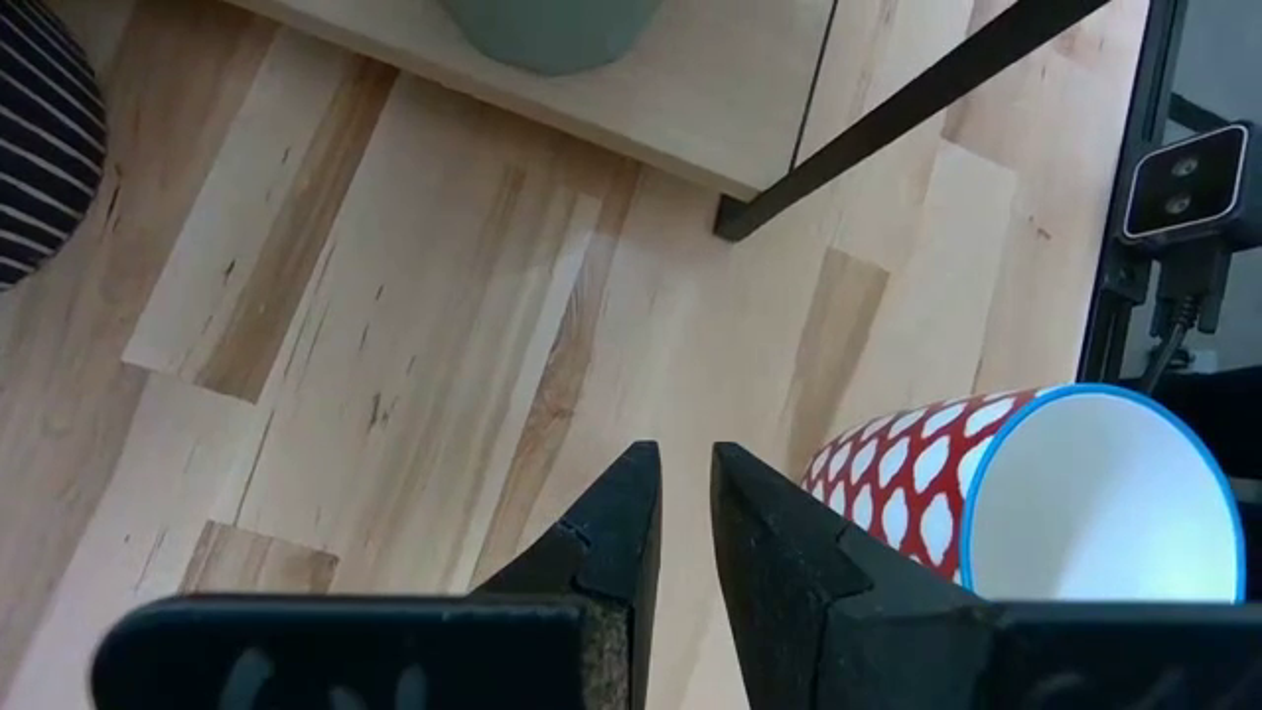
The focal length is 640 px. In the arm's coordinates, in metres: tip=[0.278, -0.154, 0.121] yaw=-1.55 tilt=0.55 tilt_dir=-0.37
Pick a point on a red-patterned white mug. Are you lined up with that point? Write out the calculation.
Red-patterned white mug: at (1050, 492)
Going straight down, the gripper lands at: (583, 467)
Gap right in the picture ≈ 0.140 m
Gap up in the picture ≈ -0.009 m
Picture right, in the arm's axes = (cos(yaw), sin(yaw)) = (cos(-1.55), sin(-1.55)) = (0.021, -1.000)
Picture up, in the arm's axes = (-sin(yaw), cos(yaw)) = (1.000, 0.021)
Move = gap right · picture right + gap up · picture up = 0.140 · (0.021, -1.000) + (-0.009) · (1.000, 0.021) = (-0.006, -0.140) m
Target = tip + move = (0.278, -0.154) + (-0.006, -0.140) = (0.272, -0.294) m
Length of the move = √((-0.006)² + (-0.140)²) = 0.140 m
Lined up (within 0.02 m)? 0.140 ≥ 0.02, so no
